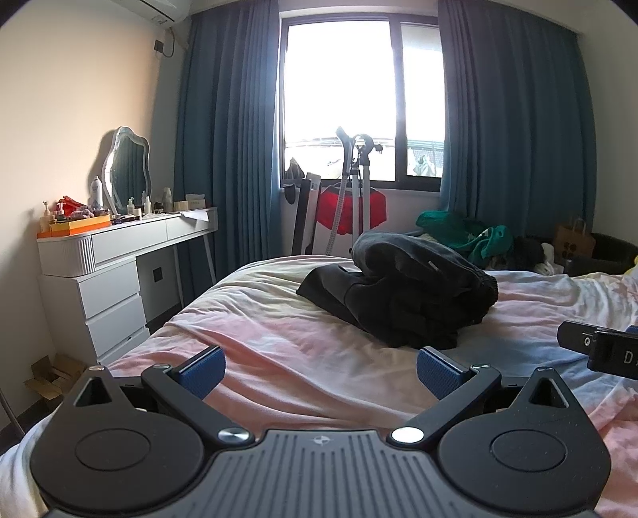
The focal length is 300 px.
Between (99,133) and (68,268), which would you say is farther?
(99,133)

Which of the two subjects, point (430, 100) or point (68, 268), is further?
point (430, 100)

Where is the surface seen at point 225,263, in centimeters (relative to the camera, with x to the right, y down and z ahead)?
(-72.4, -12.0, 210.8)

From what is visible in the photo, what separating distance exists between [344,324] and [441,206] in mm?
1590

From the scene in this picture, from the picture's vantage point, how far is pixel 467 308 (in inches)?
19.85

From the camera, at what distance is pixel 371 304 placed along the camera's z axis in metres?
0.491

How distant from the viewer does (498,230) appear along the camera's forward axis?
142.5 centimetres

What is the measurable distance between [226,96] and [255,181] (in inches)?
28.93

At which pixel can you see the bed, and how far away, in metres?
[279,350], 0.414 metres

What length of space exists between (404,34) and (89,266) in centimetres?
252.4

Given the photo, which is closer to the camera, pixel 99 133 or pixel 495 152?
pixel 99 133

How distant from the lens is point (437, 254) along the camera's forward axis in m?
0.472

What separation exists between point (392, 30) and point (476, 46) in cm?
66.8

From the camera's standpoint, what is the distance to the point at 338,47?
5.855 feet

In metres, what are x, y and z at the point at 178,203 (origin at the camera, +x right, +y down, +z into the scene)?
(-0.959, -0.498, 1.753)

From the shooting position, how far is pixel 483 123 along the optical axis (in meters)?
1.566

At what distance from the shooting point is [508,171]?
1.620 metres

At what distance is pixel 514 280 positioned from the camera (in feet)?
2.371
